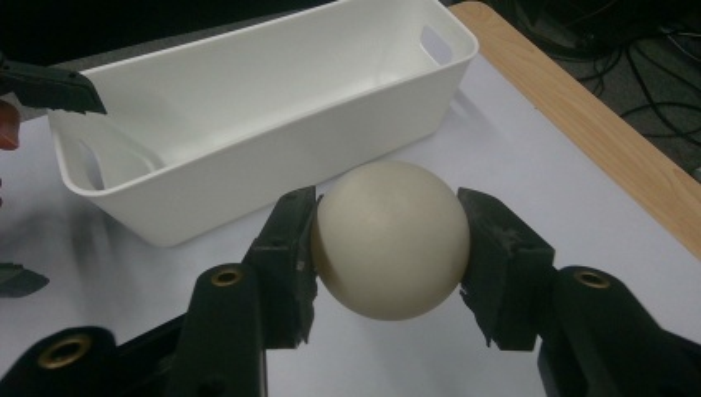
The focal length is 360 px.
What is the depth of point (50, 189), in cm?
29.3
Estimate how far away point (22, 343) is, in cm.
23.5
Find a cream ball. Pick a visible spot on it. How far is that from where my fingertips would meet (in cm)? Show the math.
Where the fingertips would meet: at (378, 219), depth ~ 11.2 cm
Cream ball: at (389, 240), depth ~ 8.1 cm
Ahead = object depth - fingertip depth = 8.1 - 11.2 = -3.1 cm
Right of the fingertips ~ 0.0 cm
Down from the fingertips ~ 0.3 cm
Distance = sqrt(ahead**2 + right**2 + down**2) = sqrt((-3.1)**2 + 0.0**2 + 0.3**2) = 3.1 cm
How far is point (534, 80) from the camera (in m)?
0.416
